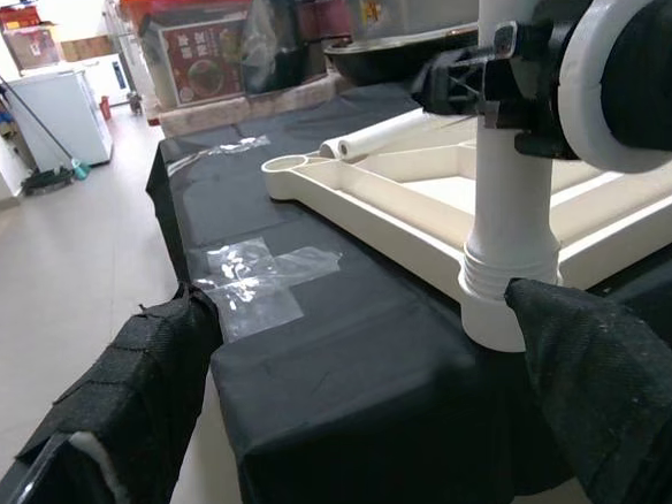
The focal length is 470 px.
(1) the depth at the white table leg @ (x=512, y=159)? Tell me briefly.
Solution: Roughly 9.0 inches.
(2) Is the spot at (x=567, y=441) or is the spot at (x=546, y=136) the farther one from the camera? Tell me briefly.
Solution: It's the spot at (x=546, y=136).
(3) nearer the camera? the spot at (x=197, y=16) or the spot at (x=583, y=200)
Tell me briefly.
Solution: The spot at (x=583, y=200), it seems.
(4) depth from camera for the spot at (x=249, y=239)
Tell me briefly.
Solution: Roughly 18.6 inches from the viewpoint.
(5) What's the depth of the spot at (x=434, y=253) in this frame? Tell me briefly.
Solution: Roughly 13.2 inches from the viewpoint.
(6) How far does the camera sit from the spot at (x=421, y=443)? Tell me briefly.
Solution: Its depth is about 10.7 inches.
